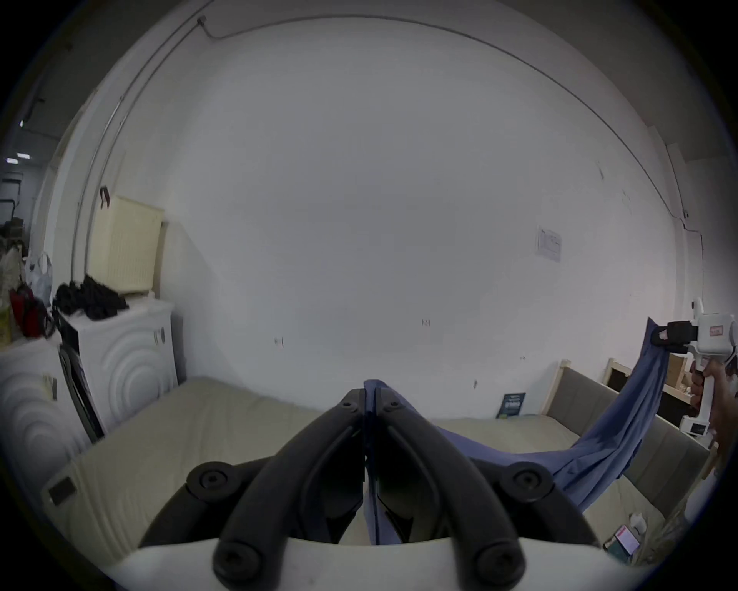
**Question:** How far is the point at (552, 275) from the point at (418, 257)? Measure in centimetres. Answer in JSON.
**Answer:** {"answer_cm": 81.5}

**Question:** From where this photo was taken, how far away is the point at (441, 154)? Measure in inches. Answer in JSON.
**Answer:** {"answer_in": 34.4}

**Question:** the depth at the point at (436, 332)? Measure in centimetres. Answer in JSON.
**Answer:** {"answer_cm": 94.9}

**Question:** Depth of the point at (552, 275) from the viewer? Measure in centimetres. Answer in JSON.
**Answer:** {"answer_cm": 93.8}

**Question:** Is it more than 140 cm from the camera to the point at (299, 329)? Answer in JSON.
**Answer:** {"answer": false}

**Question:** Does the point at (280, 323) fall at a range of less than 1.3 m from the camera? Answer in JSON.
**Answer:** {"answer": true}

